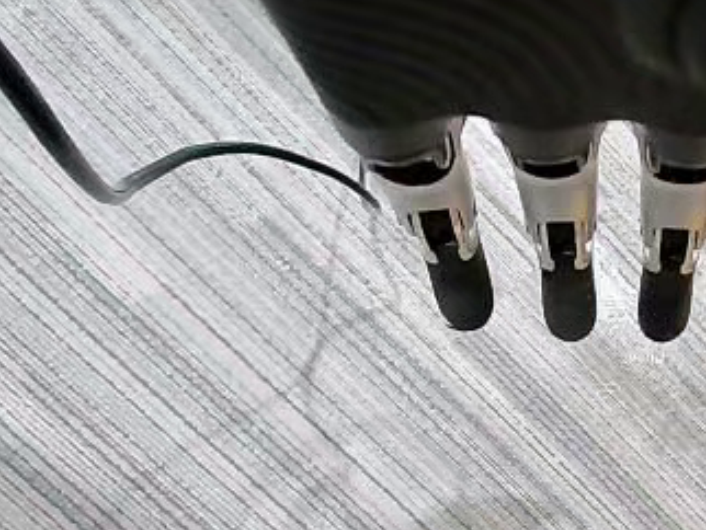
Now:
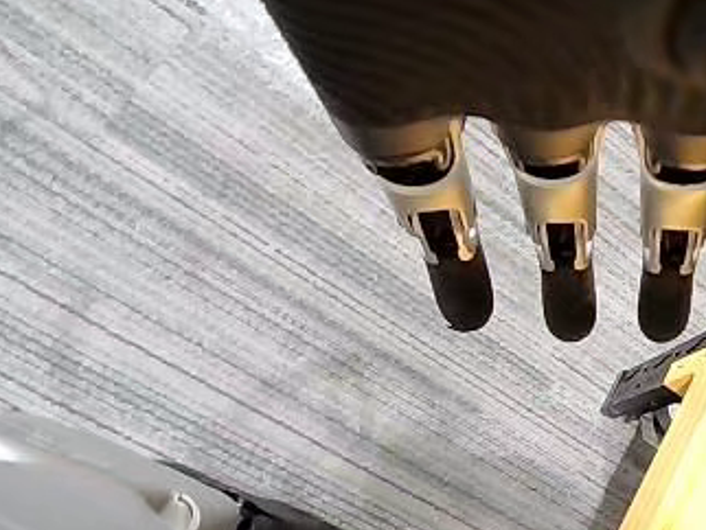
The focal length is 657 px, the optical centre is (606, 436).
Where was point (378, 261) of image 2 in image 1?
[639, 478]
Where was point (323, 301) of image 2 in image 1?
[587, 509]
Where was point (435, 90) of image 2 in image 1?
on the gripper
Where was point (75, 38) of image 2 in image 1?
hidden
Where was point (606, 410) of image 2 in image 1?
out of view
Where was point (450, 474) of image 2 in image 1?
out of view
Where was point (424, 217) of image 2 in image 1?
on the gripper
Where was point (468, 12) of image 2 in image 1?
on the gripper
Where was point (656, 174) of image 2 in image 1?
on the gripper
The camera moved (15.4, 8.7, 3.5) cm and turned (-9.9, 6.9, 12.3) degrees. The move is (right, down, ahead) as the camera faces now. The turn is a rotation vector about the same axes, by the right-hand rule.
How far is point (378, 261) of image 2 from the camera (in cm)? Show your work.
Match in image 1: (639, 478)
Lens distortion: small
With the camera's turn undone = (639, 478) rotated by (9.9, -6.9, -12.3) degrees = (556, 365)
Parallax in x = 556 - 378 = 178 px
Pixels from centre = 556 - 606 = -50 px
Depth = (focal length * move right - pixels from centre * move ahead) / parallax = (657 * 15.4 - (-50) * 3.5) / 178 = (10117.8 - (-175)) / 178 = 10292.8 / 178 = 57.8 cm
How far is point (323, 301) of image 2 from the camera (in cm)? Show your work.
Match in image 1: (587, 509)
Lens distortion: small
With the camera's turn undone = (587, 509) rotated by (9.9, -6.9, -12.3) degrees = (512, 407)
Parallax in x = 512 - 323 = 189 px
Pixels from centre = 512 - 606 = -94 px
Depth = (focal length * move right - pixels from centre * move ahead) / parallax = (657 * 15.4 - (-94) * 3.5) / 189 = (10117.8 - (-329)) / 189 = 10446.8 / 189 = 55.3 cm
